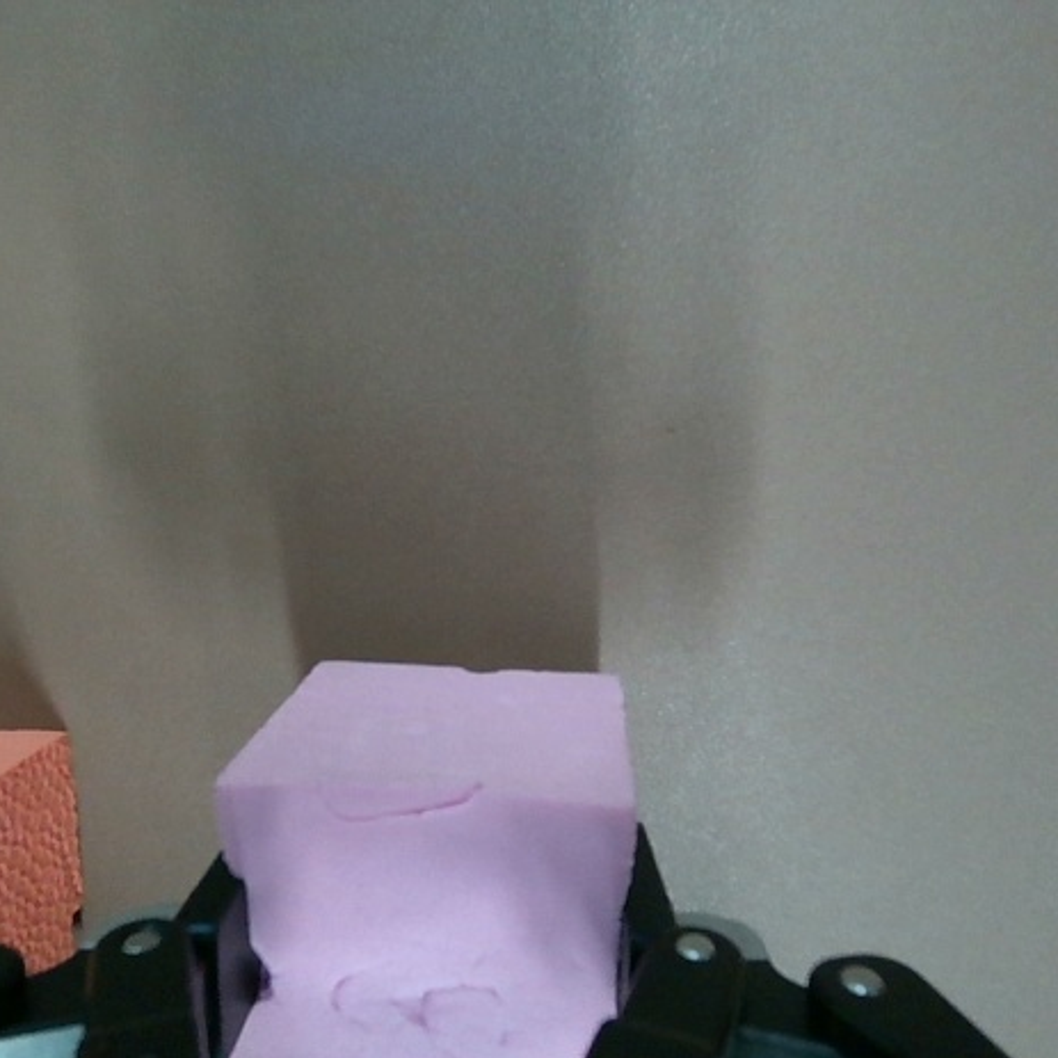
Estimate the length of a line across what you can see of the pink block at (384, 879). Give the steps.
True span ≈ 5.6 cm
Opposite edges: (245, 879), (627, 879)
Span in the image = 627 - 245 = 382 px
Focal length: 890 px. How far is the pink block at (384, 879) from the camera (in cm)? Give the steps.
Depth = focal length × true span / span in the image = 890 × 5.6 / 382 = 13.0 cm
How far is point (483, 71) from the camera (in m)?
0.18
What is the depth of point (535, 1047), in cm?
13.0
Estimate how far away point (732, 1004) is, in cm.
10.3
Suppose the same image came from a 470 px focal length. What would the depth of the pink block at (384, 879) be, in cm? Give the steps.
Depth = focal length × true span / span in the image = 470 × 5.6 / 382 = 6.9 cm
